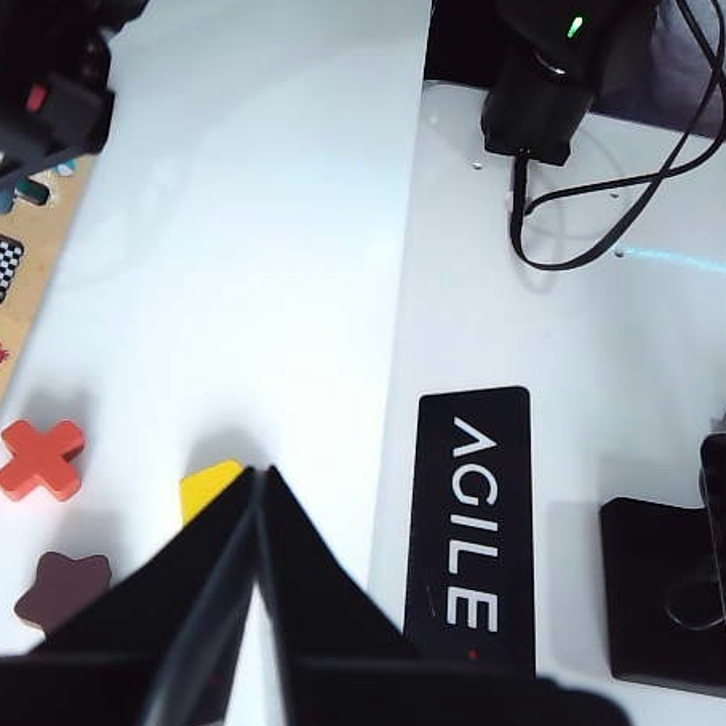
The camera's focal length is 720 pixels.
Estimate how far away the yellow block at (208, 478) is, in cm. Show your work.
Actual size ≈ 3.5 cm
Edge pixels: (181, 505), (230, 459)
Size in pixels = √((230 - 181)² + (505 - 459)²) = 67 px
Distance = focal length × actual size / size in pixels = 720 × 3.5 / 67 = 37.6 cm
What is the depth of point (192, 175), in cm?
50.2
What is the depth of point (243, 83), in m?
0.557
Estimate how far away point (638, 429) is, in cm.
53.9
